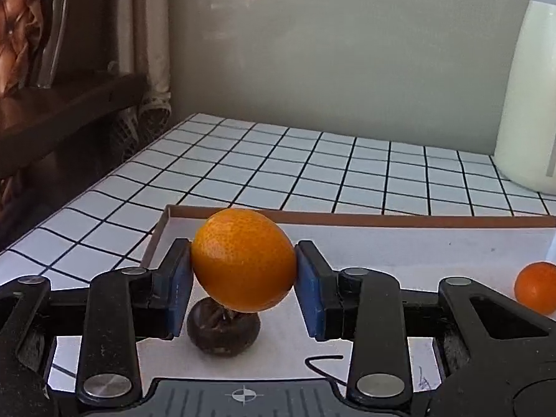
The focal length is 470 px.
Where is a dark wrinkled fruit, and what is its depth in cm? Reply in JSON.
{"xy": [221, 331], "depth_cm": 25.0}
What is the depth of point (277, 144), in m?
0.594
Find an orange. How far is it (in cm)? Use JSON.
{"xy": [243, 255], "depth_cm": 13.4}
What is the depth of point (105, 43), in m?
0.671
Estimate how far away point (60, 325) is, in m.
0.090
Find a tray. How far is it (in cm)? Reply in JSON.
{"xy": [423, 249], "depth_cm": 33.7}
